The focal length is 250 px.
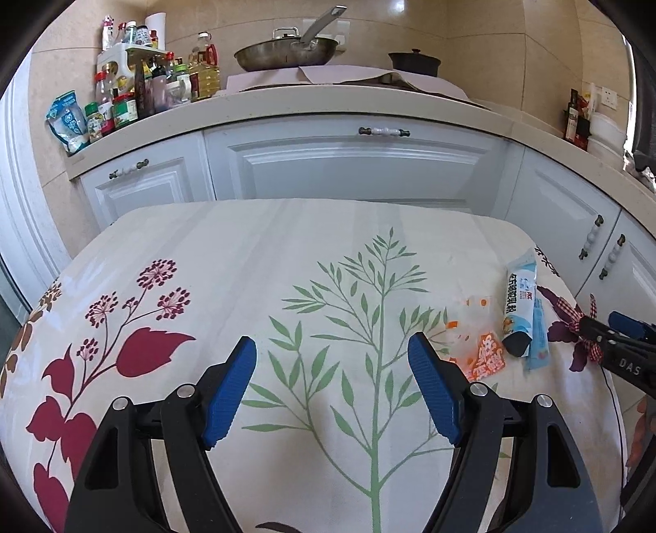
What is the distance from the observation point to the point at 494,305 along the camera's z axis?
0.206m

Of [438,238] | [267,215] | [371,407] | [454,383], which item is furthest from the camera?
[267,215]

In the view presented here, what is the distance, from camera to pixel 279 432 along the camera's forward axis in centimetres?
12.9

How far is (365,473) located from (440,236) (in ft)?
0.897

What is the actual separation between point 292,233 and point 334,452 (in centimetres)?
23.7

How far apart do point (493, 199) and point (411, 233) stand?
58.9 cm

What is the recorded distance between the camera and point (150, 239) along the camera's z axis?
303 mm

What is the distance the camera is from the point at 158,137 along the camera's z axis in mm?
382

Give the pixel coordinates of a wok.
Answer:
(287,53)

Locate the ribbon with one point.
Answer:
[574,316]

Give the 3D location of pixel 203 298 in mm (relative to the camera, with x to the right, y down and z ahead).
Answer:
(-120, 22, 214)

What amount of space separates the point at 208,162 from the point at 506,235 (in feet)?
1.937

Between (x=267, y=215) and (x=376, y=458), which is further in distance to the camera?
(x=267, y=215)

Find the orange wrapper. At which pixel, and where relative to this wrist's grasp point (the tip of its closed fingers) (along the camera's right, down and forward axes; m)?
(484, 356), offset (0.116, 0.026, 0.028)

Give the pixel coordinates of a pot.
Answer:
(414, 61)

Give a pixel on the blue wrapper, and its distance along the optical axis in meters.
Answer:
[521, 303], 0.174 meters

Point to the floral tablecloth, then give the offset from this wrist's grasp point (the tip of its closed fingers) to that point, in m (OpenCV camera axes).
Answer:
(246,266), offset (-0.087, -0.044, 0.119)

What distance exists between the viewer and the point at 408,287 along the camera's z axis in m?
0.226

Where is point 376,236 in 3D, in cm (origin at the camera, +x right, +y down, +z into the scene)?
(5.3, -4.6, 29.2)

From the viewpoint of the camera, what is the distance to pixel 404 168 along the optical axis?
1.839 ft

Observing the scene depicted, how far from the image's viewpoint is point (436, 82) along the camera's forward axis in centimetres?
54.6

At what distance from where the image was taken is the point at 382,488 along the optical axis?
0.335ft

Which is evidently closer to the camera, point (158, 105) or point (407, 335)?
point (407, 335)
